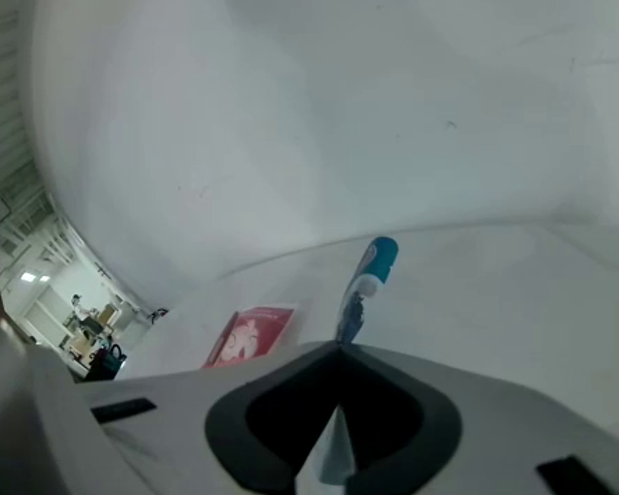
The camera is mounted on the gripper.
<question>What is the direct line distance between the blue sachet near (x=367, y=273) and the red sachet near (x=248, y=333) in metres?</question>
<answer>about 0.186 m</answer>
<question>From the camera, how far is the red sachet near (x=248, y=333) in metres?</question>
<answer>about 0.247 m</answer>
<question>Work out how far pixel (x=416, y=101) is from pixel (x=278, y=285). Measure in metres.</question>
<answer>about 0.322 m</answer>
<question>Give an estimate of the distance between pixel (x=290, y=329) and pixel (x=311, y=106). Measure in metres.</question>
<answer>about 0.275 m</answer>
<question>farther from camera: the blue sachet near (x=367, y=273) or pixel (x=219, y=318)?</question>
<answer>pixel (x=219, y=318)</answer>
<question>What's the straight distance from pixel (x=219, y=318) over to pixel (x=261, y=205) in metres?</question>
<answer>about 0.218 m</answer>
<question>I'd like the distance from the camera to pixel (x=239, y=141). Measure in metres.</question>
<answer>about 0.291 m</answer>
